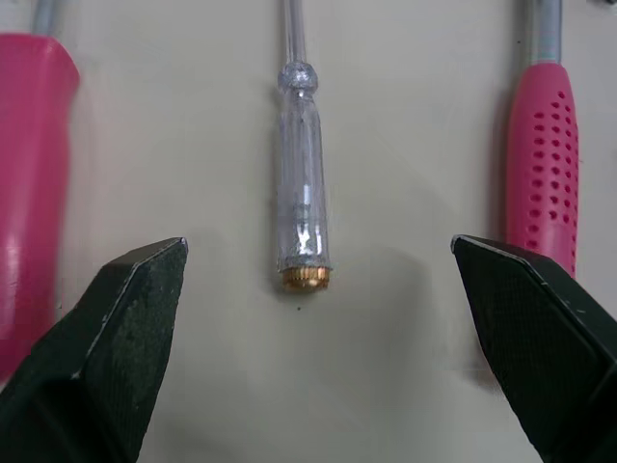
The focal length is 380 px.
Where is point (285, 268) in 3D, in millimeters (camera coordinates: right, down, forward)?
(-7, 10, 107)

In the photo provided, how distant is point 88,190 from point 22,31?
2.26 inches

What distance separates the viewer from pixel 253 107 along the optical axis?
4.76 inches

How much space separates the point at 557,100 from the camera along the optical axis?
11.8 cm

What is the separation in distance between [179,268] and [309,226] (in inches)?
1.49

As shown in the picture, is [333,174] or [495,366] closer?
[495,366]

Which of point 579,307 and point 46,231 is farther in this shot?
point 46,231

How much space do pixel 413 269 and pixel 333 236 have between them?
0.083 feet

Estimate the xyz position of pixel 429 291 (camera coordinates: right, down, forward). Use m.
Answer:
(0.035, 0.017, 0.109)

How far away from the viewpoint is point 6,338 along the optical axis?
89mm

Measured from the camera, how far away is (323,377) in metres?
0.102

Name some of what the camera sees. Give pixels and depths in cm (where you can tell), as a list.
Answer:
- clear-handled screwdriver [301, 207]
- pink screwdriver [35, 183]: 10.0 cm

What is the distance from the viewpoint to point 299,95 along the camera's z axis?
12.2cm

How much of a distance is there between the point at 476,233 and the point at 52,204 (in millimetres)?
122

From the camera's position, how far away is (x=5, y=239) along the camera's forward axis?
9.3 centimetres

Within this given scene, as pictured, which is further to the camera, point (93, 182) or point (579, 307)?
point (93, 182)

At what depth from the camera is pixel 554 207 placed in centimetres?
10.8

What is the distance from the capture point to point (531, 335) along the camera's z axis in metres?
0.067
